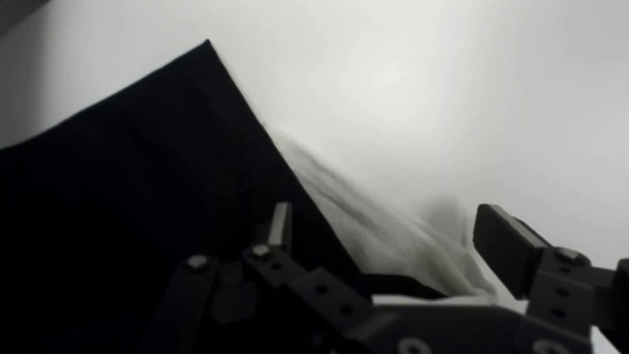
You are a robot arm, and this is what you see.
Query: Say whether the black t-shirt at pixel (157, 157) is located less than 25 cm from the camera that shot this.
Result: Yes
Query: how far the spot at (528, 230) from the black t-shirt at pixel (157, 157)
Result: 18.2 cm
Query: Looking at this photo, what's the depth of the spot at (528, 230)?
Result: 13.6 cm
